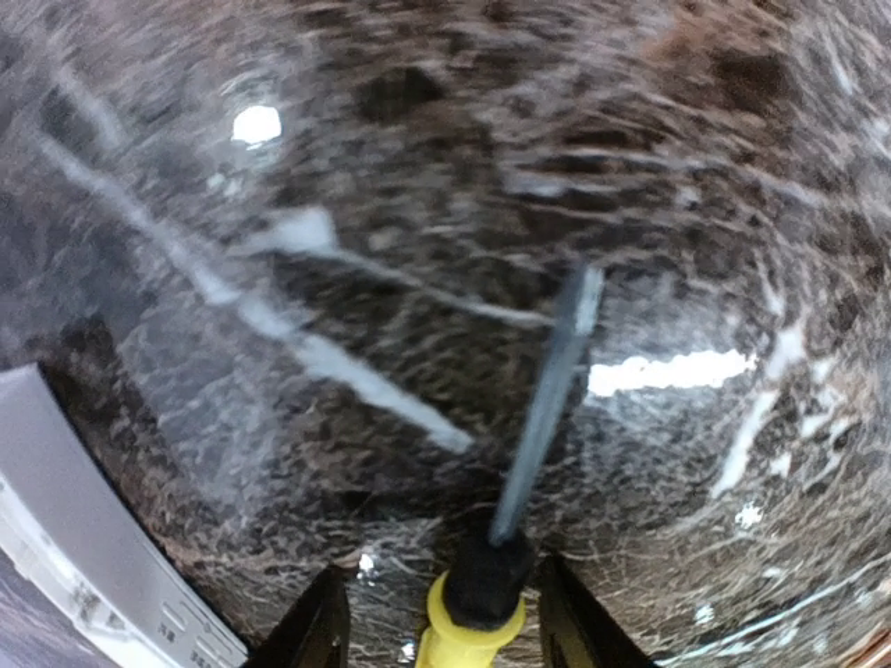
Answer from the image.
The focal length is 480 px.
fingertips to the screwdriver (centimeters) = 2
